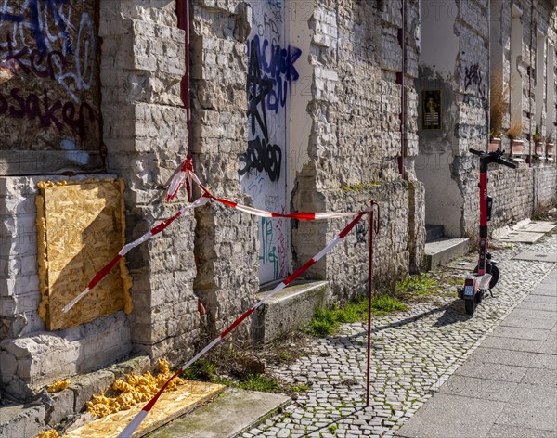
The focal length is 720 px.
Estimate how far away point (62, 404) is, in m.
4.246
